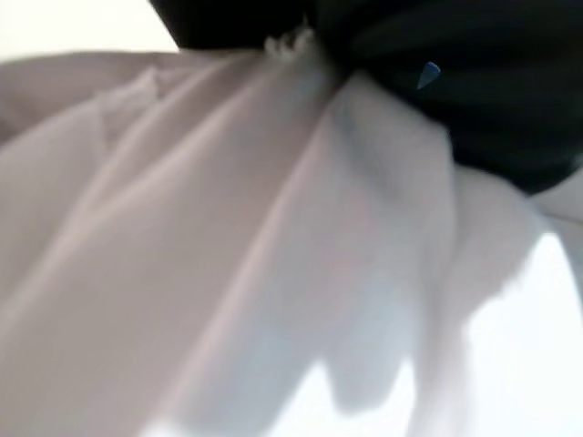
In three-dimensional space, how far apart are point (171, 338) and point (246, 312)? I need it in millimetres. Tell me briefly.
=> The straight-line distance between point (171, 338) and point (246, 312) is 22 millimetres.
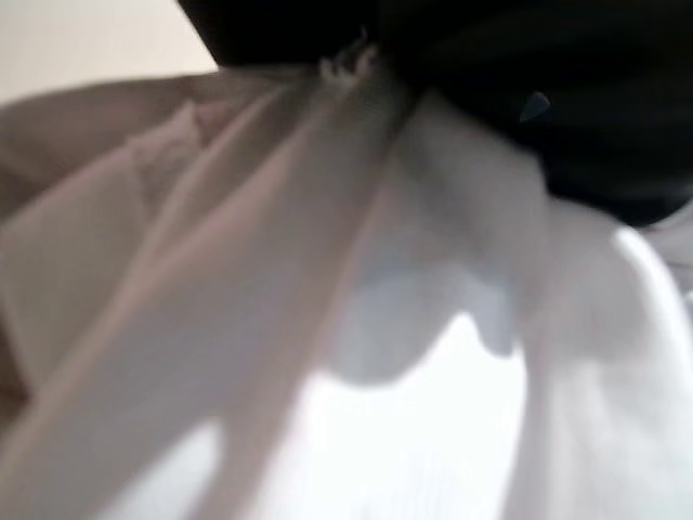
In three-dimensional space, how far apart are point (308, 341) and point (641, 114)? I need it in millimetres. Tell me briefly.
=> The straight-line distance between point (308, 341) and point (641, 114) is 80 millimetres.
